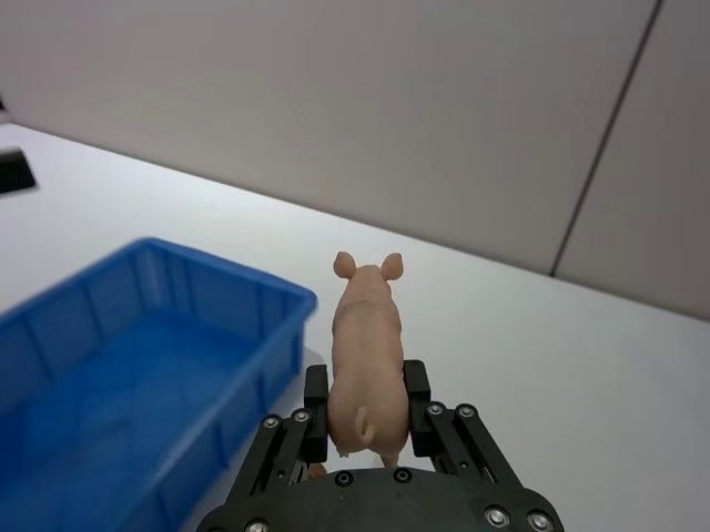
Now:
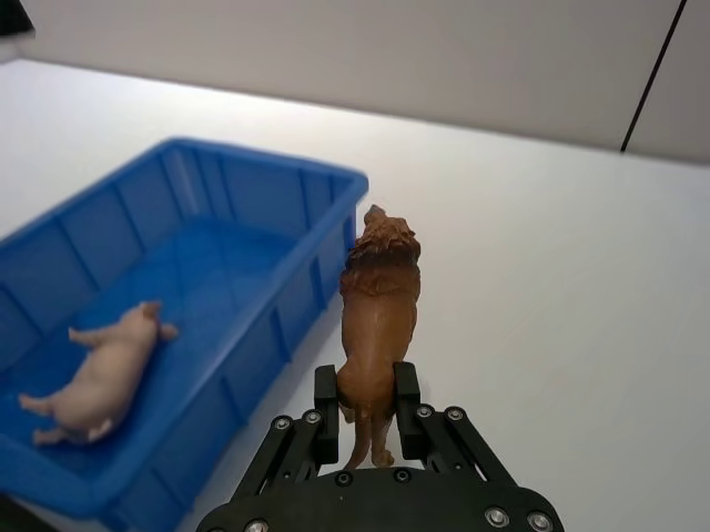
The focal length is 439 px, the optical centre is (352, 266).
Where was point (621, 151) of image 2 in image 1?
[551, 275]
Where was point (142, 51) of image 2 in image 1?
[131, 134]
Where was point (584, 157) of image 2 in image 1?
[518, 278]
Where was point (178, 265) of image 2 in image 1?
[133, 358]
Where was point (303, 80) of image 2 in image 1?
[276, 179]
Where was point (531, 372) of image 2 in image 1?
hidden
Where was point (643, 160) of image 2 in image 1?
[572, 285]
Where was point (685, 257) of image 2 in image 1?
[592, 385]
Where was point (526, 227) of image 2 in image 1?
[459, 344]
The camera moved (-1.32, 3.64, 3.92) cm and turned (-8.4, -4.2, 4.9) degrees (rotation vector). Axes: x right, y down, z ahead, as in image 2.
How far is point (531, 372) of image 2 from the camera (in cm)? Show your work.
Same point in image 1: hidden, so can't triangulate
Estimated depth ~ 26.2 cm
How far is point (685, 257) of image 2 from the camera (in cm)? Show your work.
Same point in image 1: (592, 385)
Lens distortion: small
Without the rotation = (592, 385) rotated by (8.4, 4.2, -4.9) degrees = (636, 299)
Parallax in x = 636 - 685 = -49 px
Pixels from centre = 636 - 352 = 284 px
Depth = (focal length * move right - pixels from centre * move ahead) / parallax = (439 * (-1.32) - 284 * 3.92) / (-49) = (-579.48 - 1113.28) / (-49) = -1692.76 / (-49) = 34.5 cm
